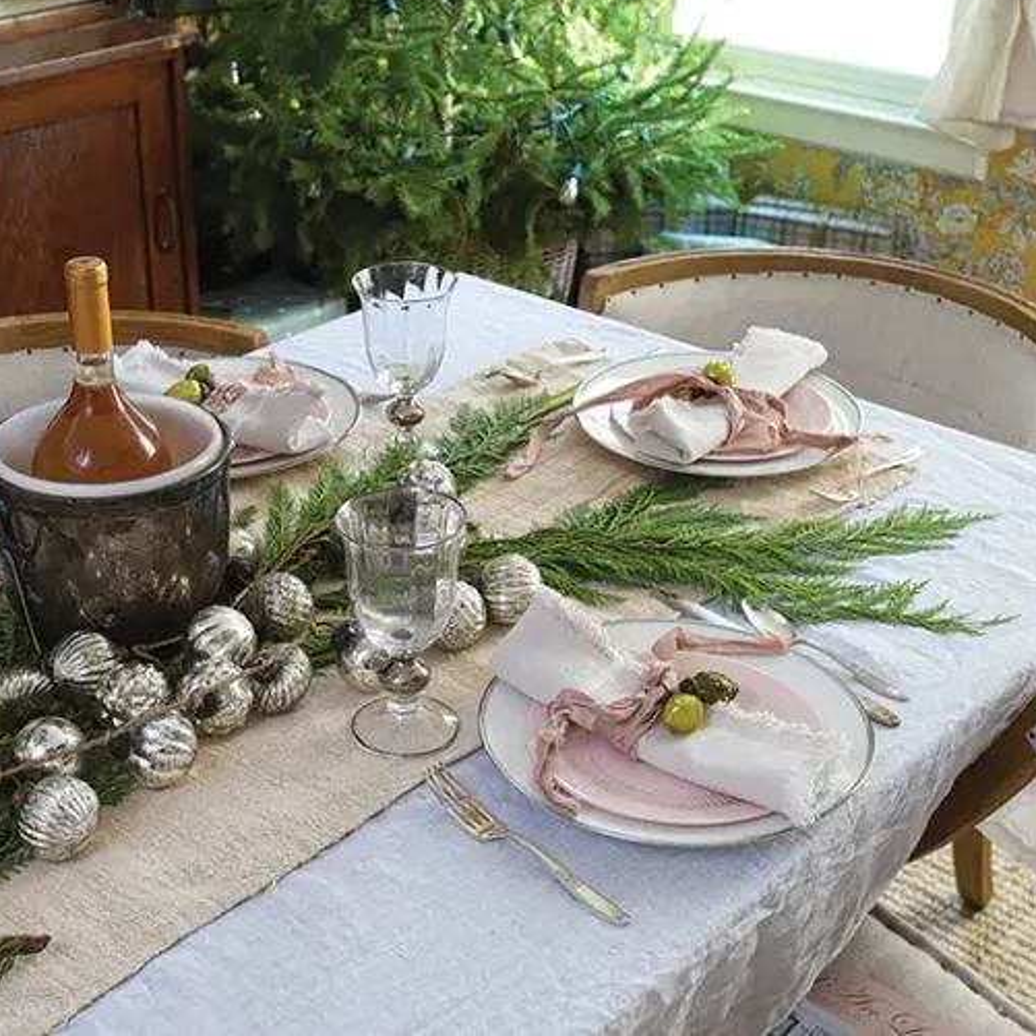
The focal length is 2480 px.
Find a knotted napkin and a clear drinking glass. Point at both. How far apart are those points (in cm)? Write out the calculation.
Knotted napkin: pixel (635, 702), depth ≈ 168.3 cm
Clear drinking glass: pixel (404, 608), depth ≈ 169.0 cm
Difference across the image ≈ 17.0 cm
Depth difference = 169.0 − 168.3 = 0.7 cm
Distance = √(difference across the image² + depth difference²) = √(17.0² + 0.7²) = 17.0 cm
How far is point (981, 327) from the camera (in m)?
2.47
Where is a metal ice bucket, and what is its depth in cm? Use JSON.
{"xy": [112, 530], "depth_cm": 170.2}
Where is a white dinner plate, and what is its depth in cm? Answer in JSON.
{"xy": [635, 640], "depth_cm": 180.2}
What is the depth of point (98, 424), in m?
1.71
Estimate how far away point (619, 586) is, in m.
1.92
